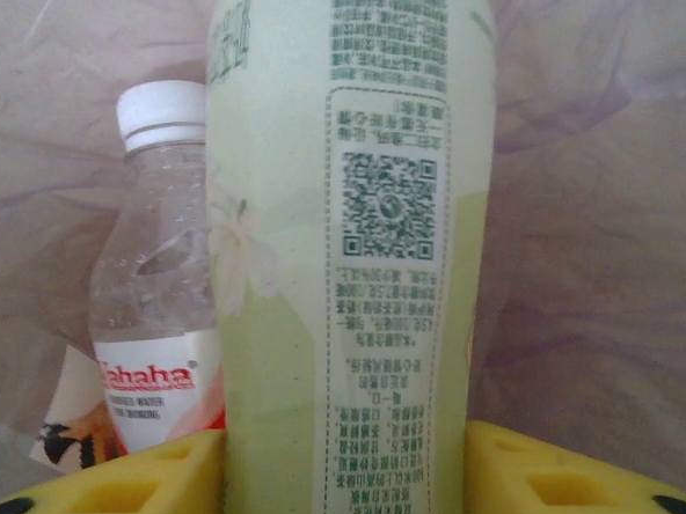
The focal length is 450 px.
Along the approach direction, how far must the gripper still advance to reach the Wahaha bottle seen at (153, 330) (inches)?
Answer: Close to 1.3 inches.
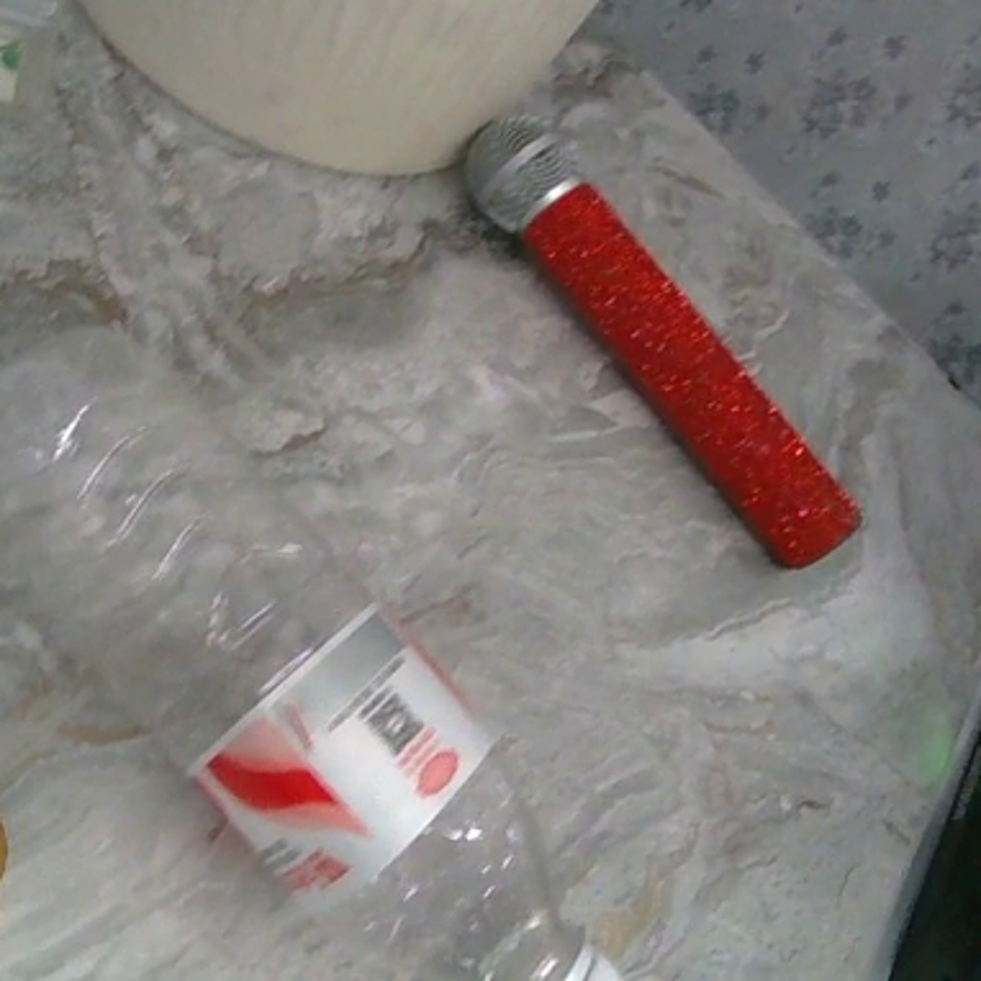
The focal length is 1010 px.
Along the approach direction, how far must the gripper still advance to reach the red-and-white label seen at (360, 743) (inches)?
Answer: Close to 4.6 inches.
